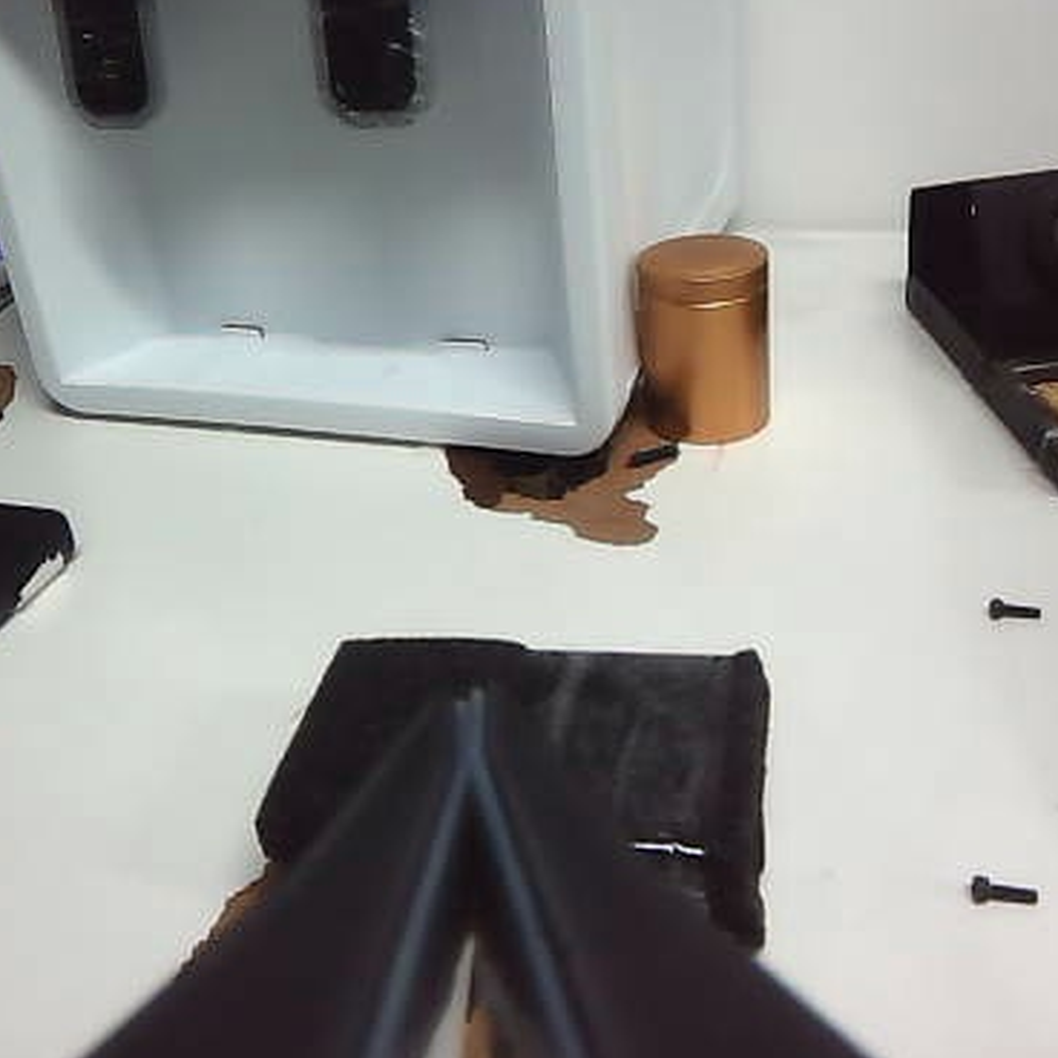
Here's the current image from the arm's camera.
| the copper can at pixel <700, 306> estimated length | 3 inches |
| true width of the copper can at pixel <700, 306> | 2 inches |
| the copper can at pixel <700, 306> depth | 18 inches |
